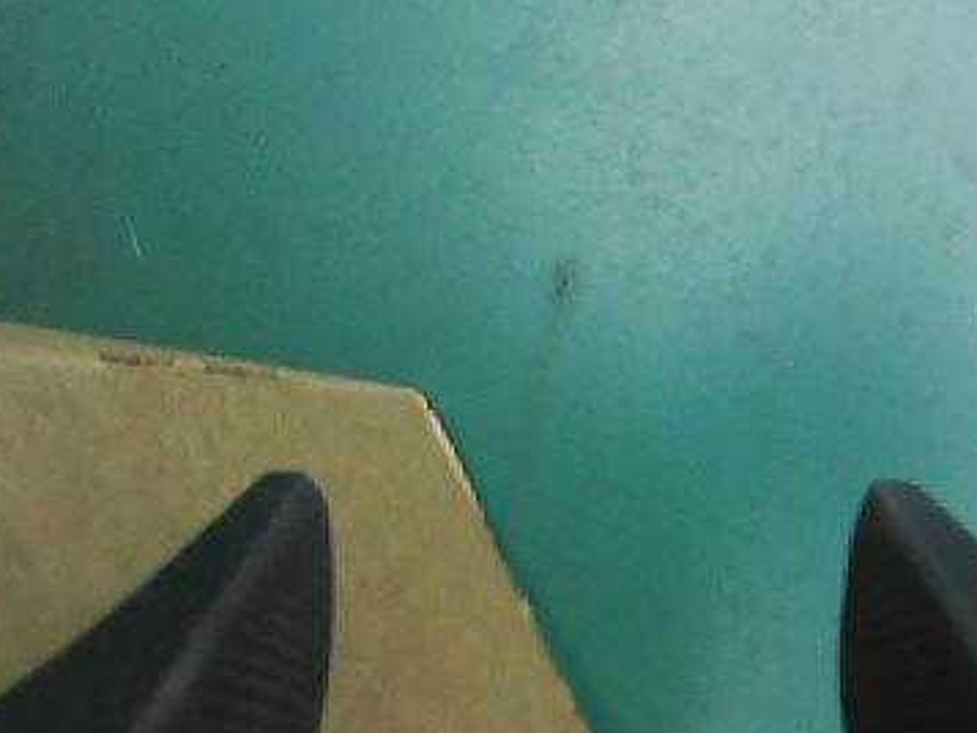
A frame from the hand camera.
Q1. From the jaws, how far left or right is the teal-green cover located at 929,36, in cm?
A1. For the teal-green cover located at 929,36: 6.7 cm right.

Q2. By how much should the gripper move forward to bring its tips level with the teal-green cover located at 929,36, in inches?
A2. About 6.1 in, forward only.

